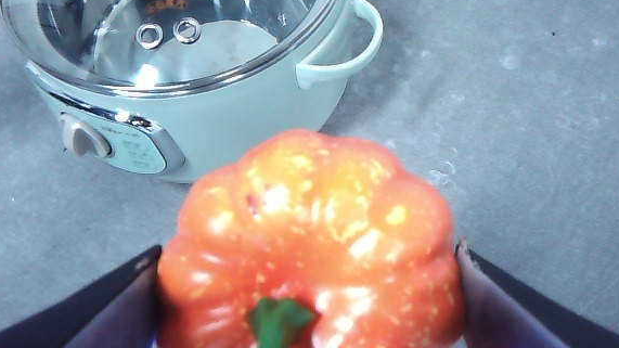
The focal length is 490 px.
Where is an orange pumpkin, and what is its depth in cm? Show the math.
Pixel: (312, 265)
Edge pixels: (158, 278), (458, 278)
Apparent size = 458 - 158 = 300 px
Physical size ~ 6.5 cm
Depth = focal length * physical size / apparent size = 490 * 6.5 / 300 = 10.6 cm
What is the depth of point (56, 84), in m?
0.311
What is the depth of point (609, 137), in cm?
41.5
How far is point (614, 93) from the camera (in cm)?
43.5
